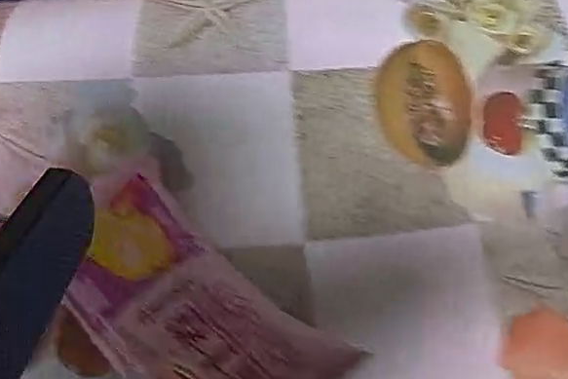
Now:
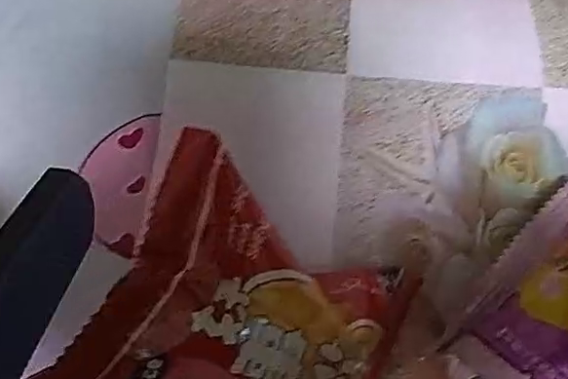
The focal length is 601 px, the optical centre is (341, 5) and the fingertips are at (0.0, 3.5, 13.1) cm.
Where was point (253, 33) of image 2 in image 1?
out of view
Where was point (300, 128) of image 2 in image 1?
out of view
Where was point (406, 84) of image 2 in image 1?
[30, 84]
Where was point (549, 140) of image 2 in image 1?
[135, 120]
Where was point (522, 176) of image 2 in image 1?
[113, 150]
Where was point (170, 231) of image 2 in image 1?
out of view
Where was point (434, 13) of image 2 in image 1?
[60, 27]
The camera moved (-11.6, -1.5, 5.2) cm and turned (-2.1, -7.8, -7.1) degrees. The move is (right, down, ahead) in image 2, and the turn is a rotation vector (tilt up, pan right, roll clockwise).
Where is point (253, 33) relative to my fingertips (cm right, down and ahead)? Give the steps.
Match in image 1: out of view, so can't triangulate
Estimated depth ≈ 18.8 cm
Right of the camera = (x − centre x) × depth ÷ focal length = (253 − 341) × 18.8 ÷ 601 = -2.8 cm
Down from the camera = (y − centre y) × depth ÷ focal length = (33 − 5) × 18.8 ÷ 601 = 0.9 cm
From the fingertips = (right, down, depth) − fingertips = (-2.8, 0.9, 18.8) − (0.0, 3.5, 13.1) = (-2.8, -2.6, 5.7) cm
Between the fingers? no
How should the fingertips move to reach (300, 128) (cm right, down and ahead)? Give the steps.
Match in image 1: out of view, so can't triangulate
Estimated depth ≈ 17.4 cm
Right of the camera = (x − centre x) × depth ÷ focal length = (300 − 341) × 17.4 ÷ 601 = -1.2 cm
Down from the camera = (y − centre y) × depth ÷ focal length = (128 − 5) × 17.4 ÷ 601 = 3.6 cm
From the fingertips = (right, down, depth) − fingertips = (-1.2, 3.6, 17.4) − (0.0, 3.5, 13.1) = (-1.2, 0.1, 4.3) cm
Between the fingers? no
